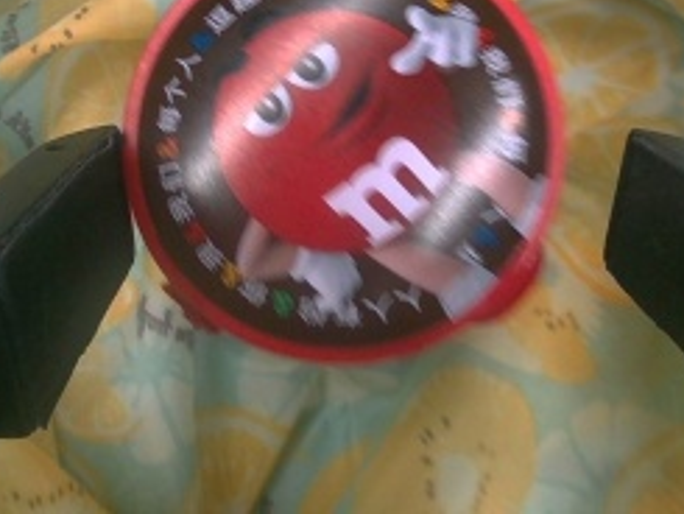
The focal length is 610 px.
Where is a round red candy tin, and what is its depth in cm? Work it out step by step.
Pixel: (344, 160)
Endpoints: (129, 142), (559, 142)
Size in pixels = 559 − 129 = 430 px
True size ≈ 5.9 cm
Depth = focal length × true size / size in pixels = 610 × 5.9 / 430 = 8.4 cm
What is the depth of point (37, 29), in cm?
14.7
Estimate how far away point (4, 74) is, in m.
0.14
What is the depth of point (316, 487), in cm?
13.9
